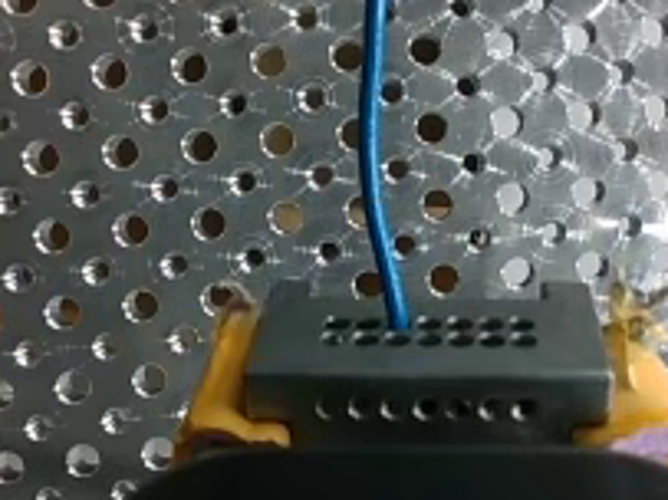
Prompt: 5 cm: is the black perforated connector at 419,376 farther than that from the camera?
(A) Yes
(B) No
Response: (A) Yes

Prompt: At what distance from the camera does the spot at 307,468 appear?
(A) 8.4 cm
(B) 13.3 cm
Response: (A) 8.4 cm

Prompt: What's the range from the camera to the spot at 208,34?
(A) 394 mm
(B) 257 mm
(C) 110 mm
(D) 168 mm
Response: (B) 257 mm

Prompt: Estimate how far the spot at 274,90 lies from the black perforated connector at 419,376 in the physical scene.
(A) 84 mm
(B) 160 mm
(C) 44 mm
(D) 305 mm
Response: (B) 160 mm

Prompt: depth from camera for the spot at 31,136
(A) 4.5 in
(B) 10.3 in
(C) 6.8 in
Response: (B) 10.3 in

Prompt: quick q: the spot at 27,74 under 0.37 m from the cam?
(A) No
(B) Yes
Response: (B) Yes

